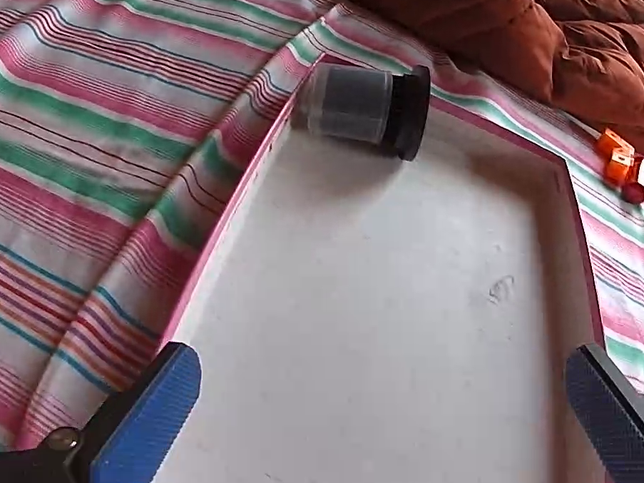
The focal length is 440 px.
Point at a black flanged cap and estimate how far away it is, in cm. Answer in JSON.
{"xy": [406, 118], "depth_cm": 24.2}
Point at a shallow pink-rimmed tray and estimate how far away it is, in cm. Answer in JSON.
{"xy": [383, 466], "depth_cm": 15.3}
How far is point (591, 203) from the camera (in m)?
0.345
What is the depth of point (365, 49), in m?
0.353
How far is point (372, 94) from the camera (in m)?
0.236
